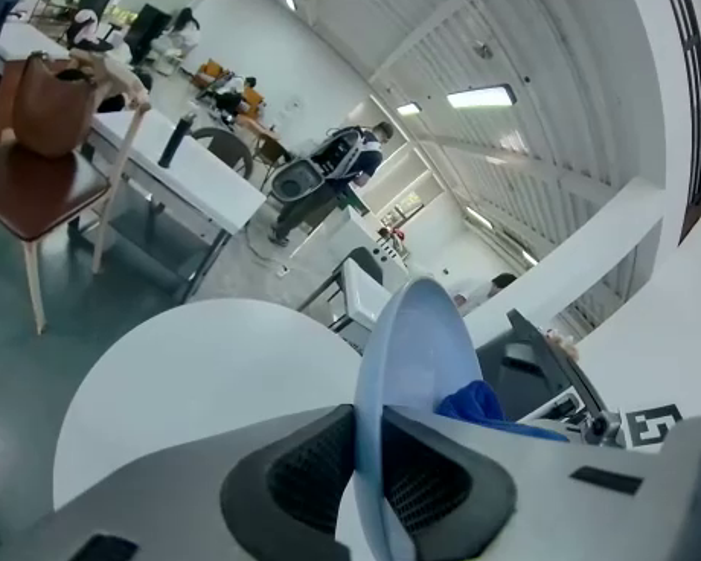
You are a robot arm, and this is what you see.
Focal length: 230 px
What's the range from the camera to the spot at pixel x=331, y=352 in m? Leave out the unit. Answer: 0.41
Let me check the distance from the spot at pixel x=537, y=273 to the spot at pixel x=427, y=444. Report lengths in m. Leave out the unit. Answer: 1.50
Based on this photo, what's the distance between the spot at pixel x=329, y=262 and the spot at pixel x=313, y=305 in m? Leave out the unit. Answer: 1.02
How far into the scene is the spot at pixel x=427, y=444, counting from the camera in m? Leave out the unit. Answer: 0.06
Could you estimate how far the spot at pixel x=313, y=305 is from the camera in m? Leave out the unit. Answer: 2.18
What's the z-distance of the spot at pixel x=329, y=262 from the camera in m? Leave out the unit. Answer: 3.07
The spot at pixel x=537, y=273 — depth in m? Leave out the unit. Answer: 1.12
